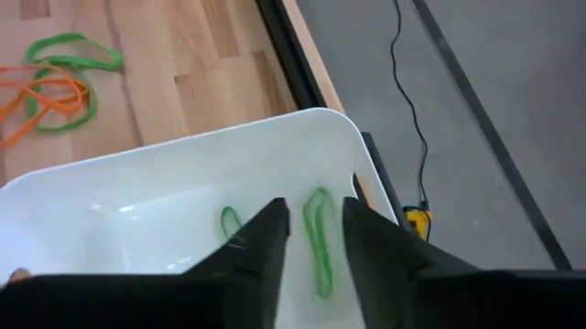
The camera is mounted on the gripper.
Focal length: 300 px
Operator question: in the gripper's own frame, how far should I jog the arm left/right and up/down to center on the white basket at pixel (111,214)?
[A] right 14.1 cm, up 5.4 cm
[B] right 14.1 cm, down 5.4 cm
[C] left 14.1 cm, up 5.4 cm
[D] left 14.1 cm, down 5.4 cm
[D] left 14.1 cm, down 5.4 cm
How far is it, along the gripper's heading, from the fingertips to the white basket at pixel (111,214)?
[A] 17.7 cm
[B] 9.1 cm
[B] 9.1 cm
